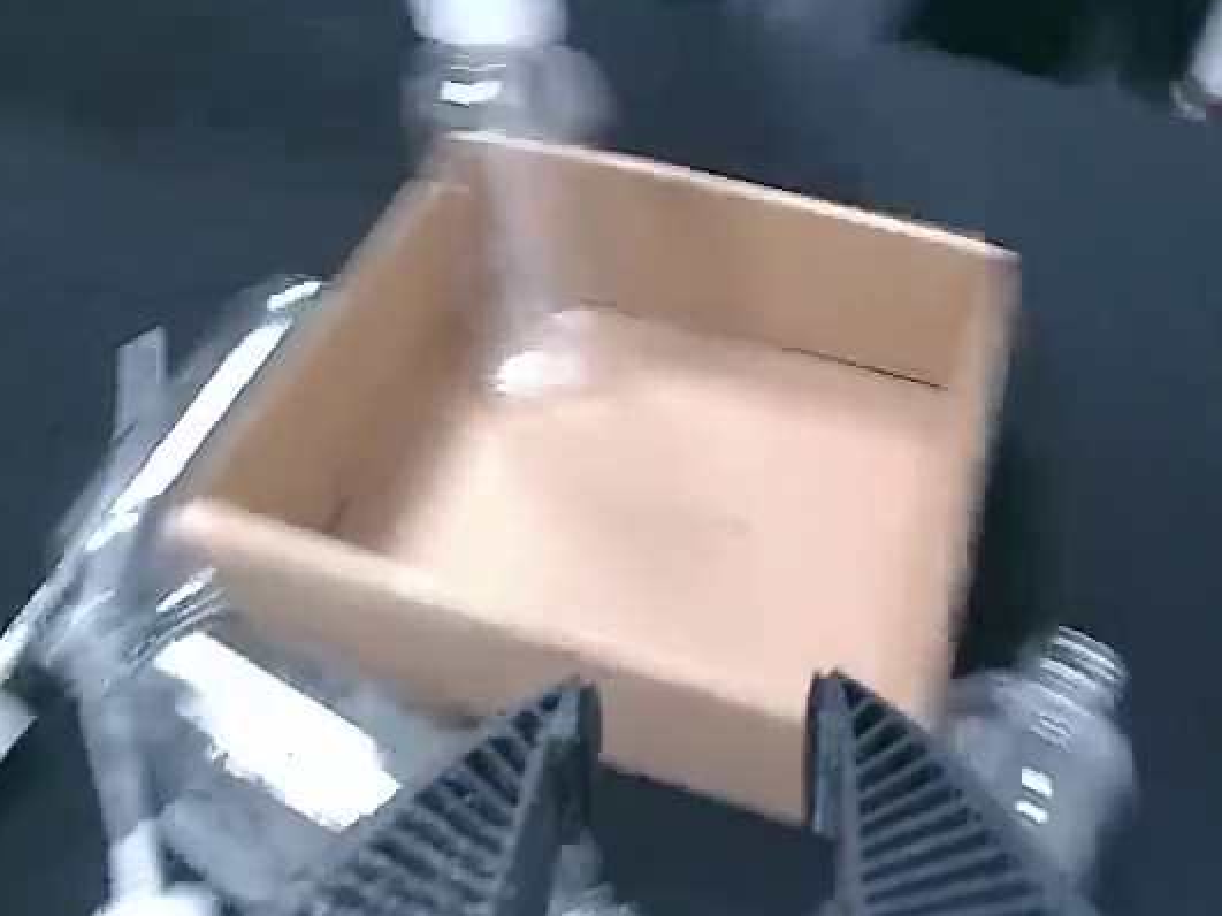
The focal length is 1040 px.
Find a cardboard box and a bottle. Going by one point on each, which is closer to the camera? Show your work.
Cardboard box: pixel (698, 530), depth: about 27.4 cm
Bottle: pixel (1036, 728), depth: about 21.3 cm
Depths: 21.3 < 27.4
Answer: bottle
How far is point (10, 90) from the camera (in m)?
0.364
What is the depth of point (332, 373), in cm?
25.5
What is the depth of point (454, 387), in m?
0.296
